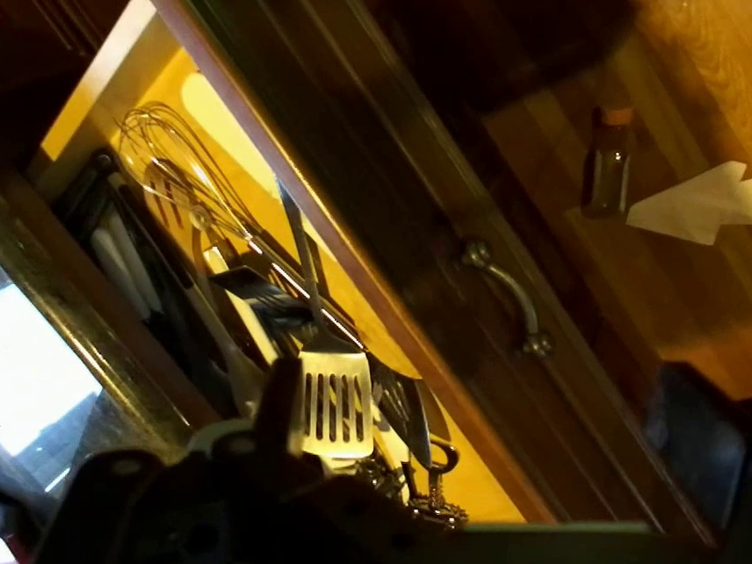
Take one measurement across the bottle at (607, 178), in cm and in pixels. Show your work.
True span ≈ 19.1 cm
Opposite edges: (604, 217), (615, 108)
Apparent span = √((615 - 604)² + (217 - 108)²) = 110 px
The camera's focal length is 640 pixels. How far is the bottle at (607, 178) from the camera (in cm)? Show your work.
Distance = focal length · true span / apparent span = 640 · 19.1 / 110 = 111.1 cm
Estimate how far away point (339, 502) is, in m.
0.093
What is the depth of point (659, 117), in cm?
106.0
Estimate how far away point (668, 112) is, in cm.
105.1
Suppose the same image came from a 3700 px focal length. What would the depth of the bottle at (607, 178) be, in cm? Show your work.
Distance = focal length · true span / apparent span = 3700 · 19.1 / 110 = 642.5 cm
